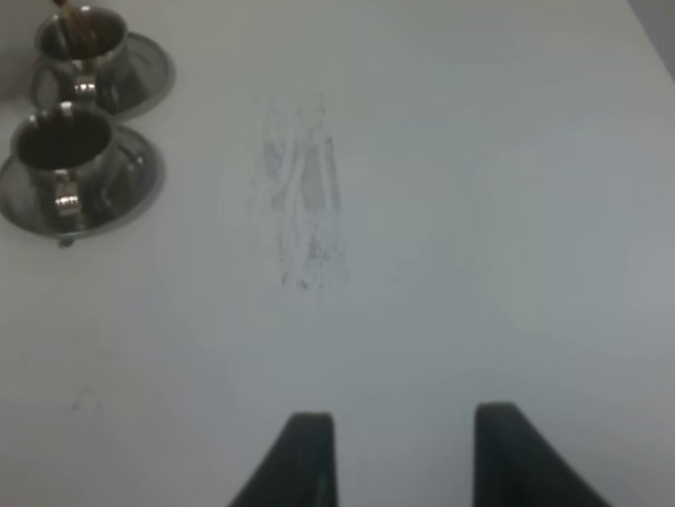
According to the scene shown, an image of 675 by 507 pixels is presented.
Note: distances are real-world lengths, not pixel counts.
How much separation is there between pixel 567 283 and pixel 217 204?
0.691ft

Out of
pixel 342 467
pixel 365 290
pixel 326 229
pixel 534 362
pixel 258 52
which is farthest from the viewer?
pixel 258 52

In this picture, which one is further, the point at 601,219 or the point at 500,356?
the point at 601,219

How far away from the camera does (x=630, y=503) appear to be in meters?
0.365

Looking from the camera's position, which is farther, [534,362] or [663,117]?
[663,117]

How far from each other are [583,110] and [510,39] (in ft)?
0.291

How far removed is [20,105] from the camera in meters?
0.540

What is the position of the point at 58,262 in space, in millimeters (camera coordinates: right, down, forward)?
(-156, 5, 456)

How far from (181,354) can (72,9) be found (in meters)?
0.258

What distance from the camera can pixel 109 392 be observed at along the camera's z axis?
0.403m

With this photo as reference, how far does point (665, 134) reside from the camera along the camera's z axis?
52.0cm

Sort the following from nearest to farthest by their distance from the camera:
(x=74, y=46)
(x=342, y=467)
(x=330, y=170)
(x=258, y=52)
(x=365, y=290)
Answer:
(x=342, y=467)
(x=365, y=290)
(x=330, y=170)
(x=74, y=46)
(x=258, y=52)

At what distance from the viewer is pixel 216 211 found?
1.577 feet

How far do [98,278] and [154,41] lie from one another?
215 mm

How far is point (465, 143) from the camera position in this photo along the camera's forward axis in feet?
1.697

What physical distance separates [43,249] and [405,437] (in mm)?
232

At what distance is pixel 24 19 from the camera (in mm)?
602

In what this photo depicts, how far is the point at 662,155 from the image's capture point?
0.508 m

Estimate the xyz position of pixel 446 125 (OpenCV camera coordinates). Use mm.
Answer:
(73, -86, 528)

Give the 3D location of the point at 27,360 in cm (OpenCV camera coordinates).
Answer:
(-15.7, 5.4, 41.5)

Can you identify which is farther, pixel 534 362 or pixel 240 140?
pixel 240 140

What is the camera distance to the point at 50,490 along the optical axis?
372 millimetres

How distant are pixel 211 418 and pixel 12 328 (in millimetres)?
121
